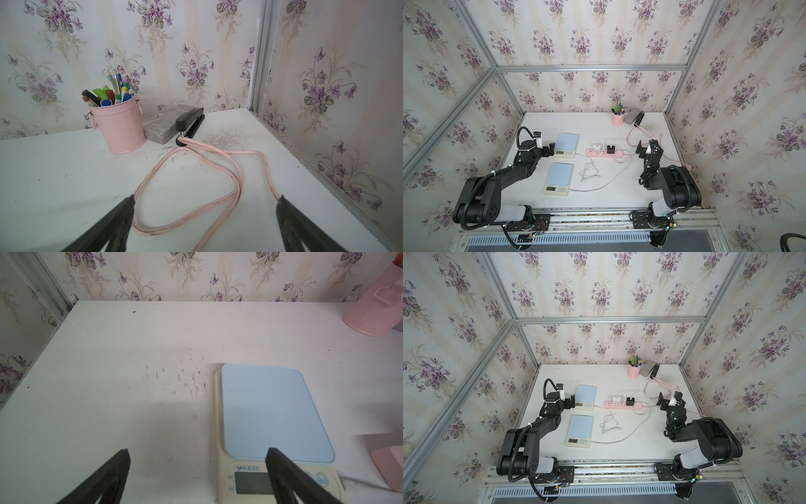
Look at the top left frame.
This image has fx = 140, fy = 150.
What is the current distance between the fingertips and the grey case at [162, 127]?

287 millimeters

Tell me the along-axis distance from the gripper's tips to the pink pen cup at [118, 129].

209 millimeters

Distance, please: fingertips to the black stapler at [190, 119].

269 millimeters

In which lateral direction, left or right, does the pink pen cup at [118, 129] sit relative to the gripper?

left

